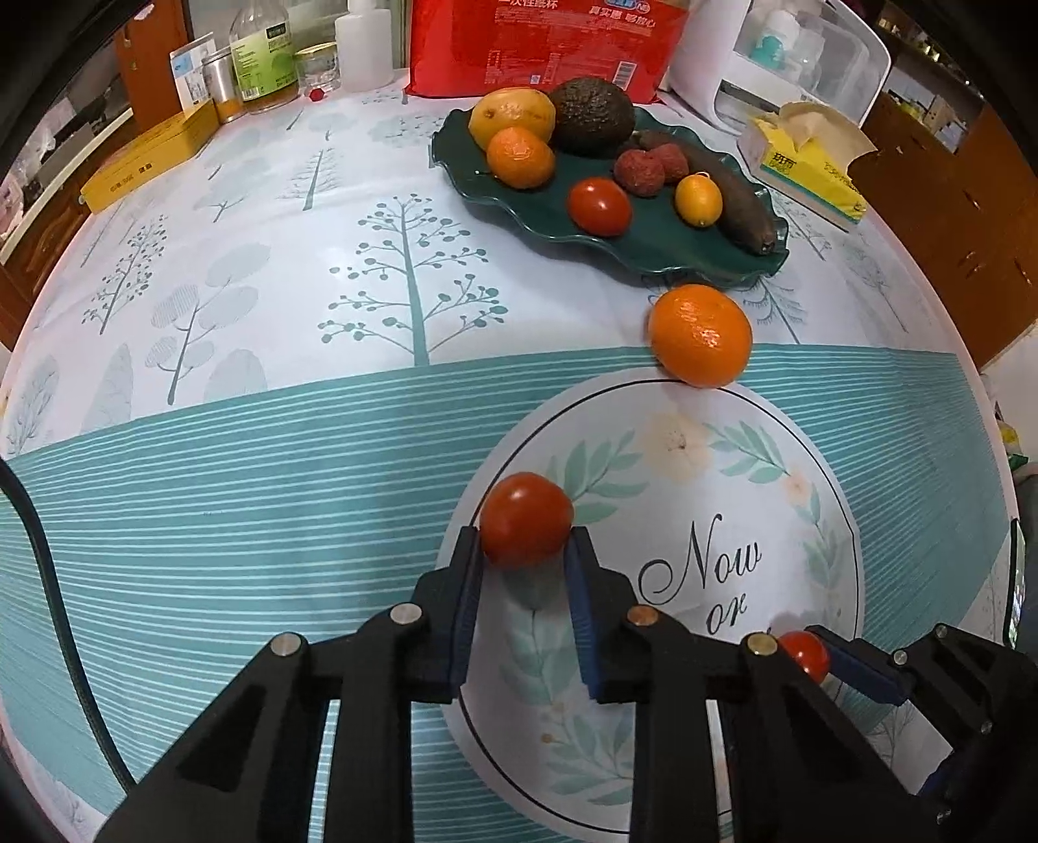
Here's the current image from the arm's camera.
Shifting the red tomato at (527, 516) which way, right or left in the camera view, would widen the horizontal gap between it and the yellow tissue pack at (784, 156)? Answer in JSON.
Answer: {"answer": "left"}
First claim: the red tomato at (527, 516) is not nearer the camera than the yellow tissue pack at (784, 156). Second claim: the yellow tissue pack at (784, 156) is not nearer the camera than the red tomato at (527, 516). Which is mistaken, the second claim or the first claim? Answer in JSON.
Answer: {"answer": "the first claim"}
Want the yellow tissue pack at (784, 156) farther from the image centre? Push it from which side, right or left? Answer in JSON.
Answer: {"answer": "left"}
